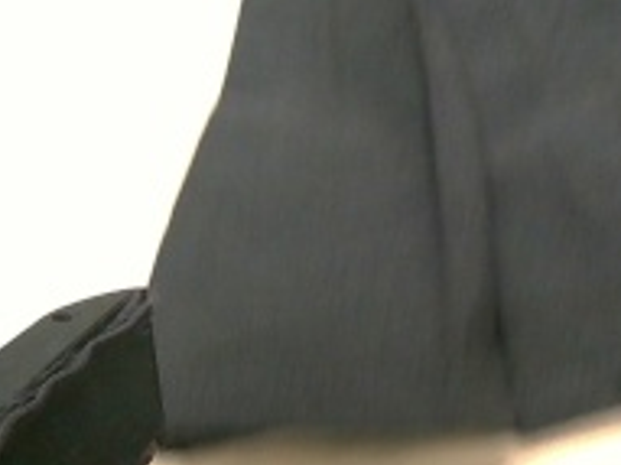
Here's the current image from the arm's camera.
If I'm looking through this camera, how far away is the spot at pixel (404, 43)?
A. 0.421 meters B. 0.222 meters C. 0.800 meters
B

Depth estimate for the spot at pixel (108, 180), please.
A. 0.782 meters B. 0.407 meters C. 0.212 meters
C

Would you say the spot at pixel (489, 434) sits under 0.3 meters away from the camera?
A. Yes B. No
A

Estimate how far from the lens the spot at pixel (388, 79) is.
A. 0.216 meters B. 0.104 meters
A

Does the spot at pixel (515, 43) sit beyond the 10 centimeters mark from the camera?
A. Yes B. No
A

